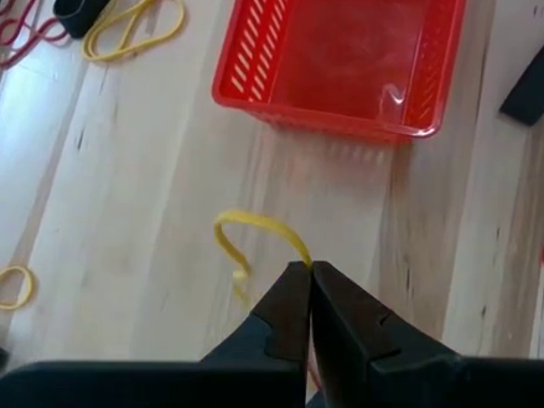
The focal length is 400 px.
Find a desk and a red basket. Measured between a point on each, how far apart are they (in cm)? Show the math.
Desk: pixel (124, 197), depth: about 26.8 cm
Red basket: pixel (341, 53), depth: about 25.4 cm
Difference in the image plane: about 16.9 cm
Depth difference = 26.8 - 25.4 = 1.4 cm
Straight-line distance = sqrt(difference in the image plane^2 + depth difference^2) = sqrt(16.9^2 + 1.4^2) = 17.0 cm
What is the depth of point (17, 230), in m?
0.278
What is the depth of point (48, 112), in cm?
29.0
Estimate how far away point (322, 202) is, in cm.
24.3
